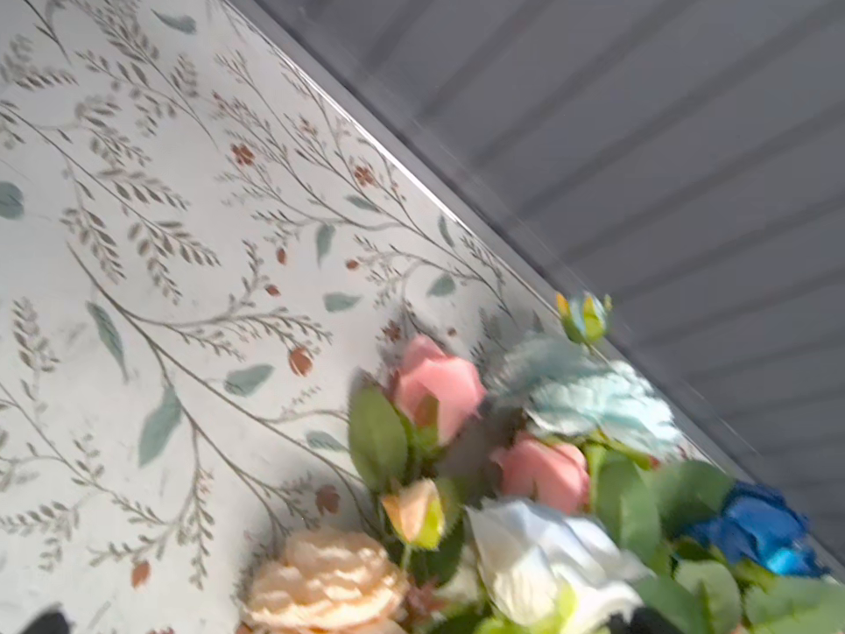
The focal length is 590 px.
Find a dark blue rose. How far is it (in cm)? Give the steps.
Pixel: (756, 531)
Opposite edges: (750, 560), (786, 500)
Apparent size = sqrt((786 - 750)**2 + (560 - 500)**2) = 70 px
Physical size ~ 3.4 cm
Depth = focal length * physical size / apparent size = 590 * 3.4 / 70 = 28.7 cm
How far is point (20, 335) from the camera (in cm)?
27.0
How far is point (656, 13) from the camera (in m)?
0.351
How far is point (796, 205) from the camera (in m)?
0.394
